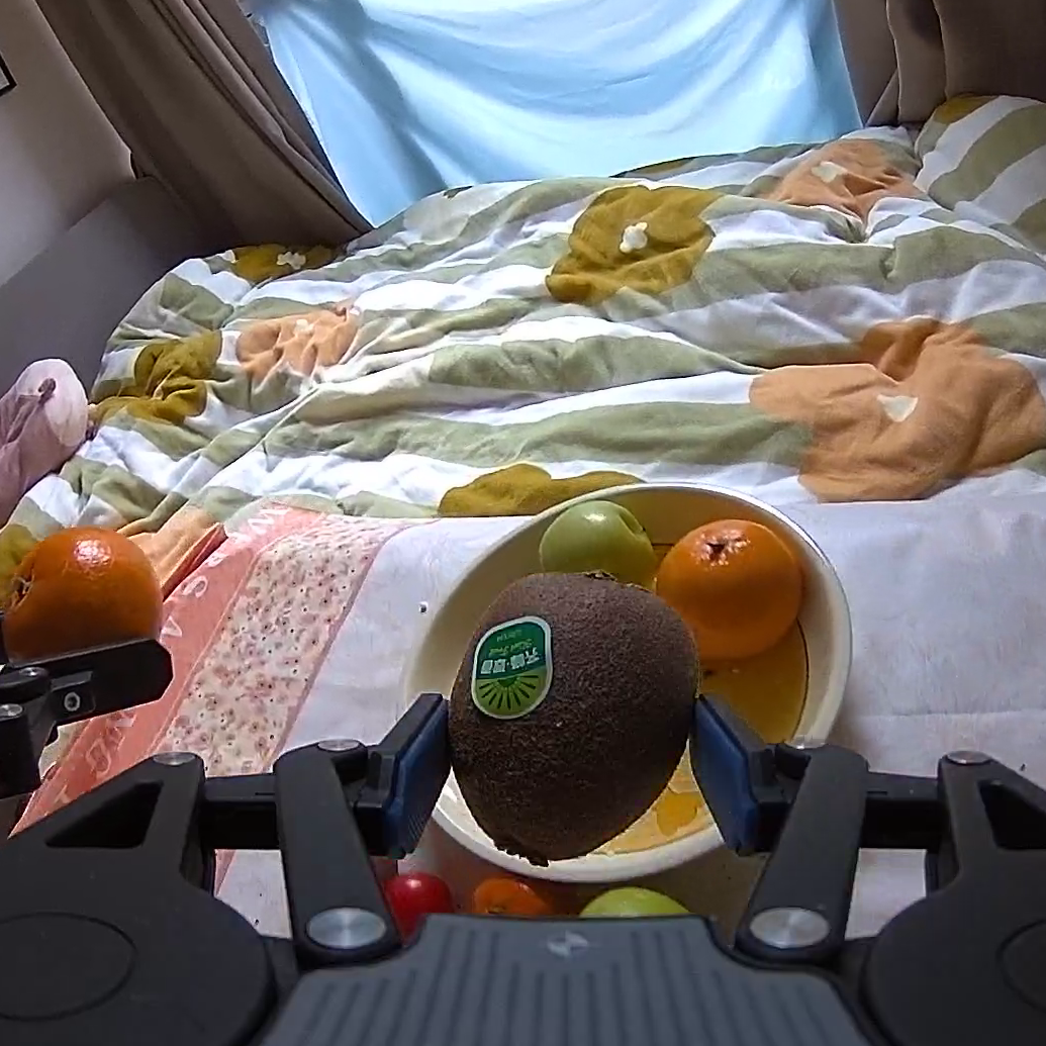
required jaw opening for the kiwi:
4.3 cm.
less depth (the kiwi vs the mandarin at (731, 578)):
The kiwi.
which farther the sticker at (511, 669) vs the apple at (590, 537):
The apple.
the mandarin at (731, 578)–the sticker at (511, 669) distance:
18.7 cm.
